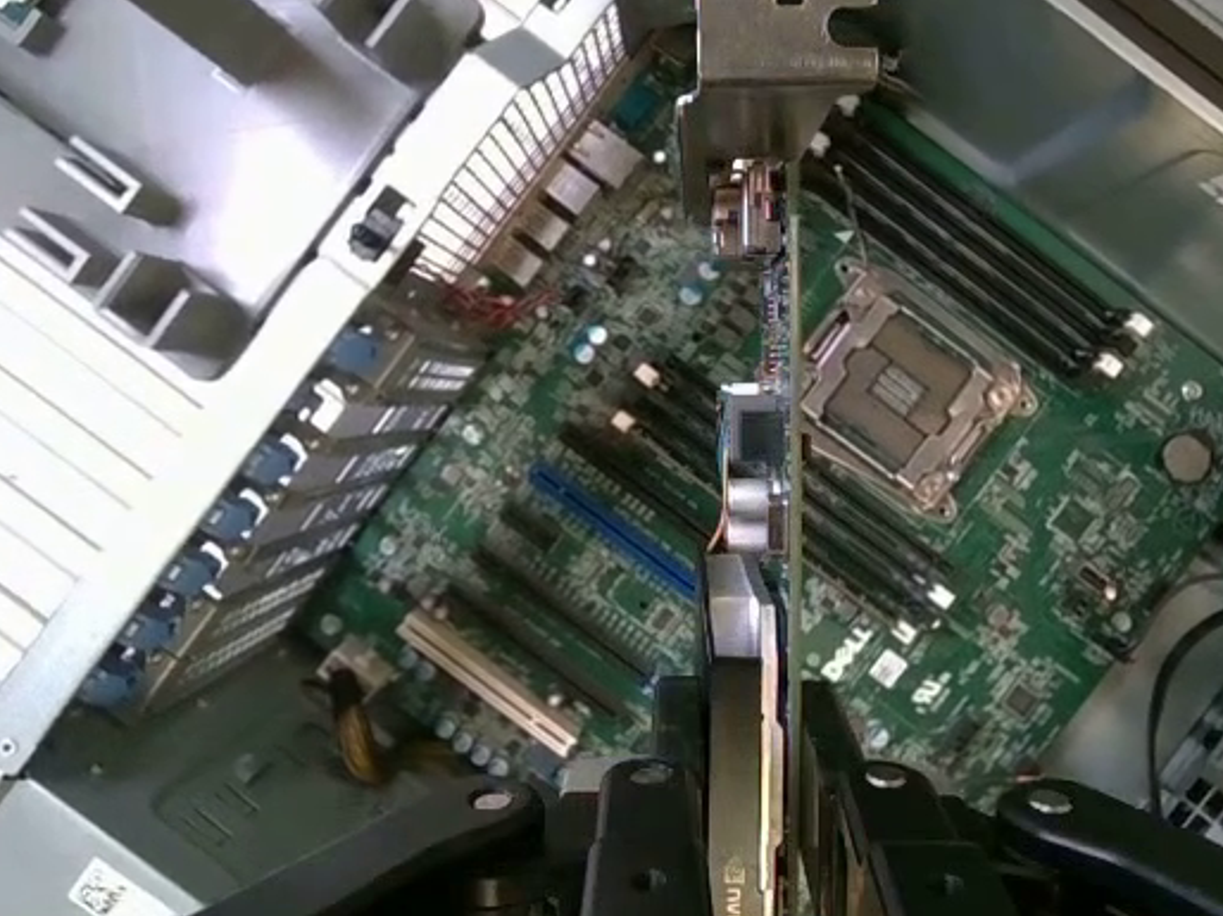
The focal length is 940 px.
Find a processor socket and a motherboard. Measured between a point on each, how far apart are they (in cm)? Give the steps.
Processor socket: at (907, 396), depth ≈ 38.6 cm
Motherboard: at (1029, 455), depth ≈ 38.8 cm
Difference in the image plane ≈ 5.7 cm
Depth difference = 38.8 − 38.6 = 0.2 cm
Total distance = √(difference in the image plane² + depth difference²) = √(5.7² + 0.2²) = 5.7 cm
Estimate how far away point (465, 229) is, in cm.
30.7
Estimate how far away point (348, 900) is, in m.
0.090
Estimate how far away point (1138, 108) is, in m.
0.260
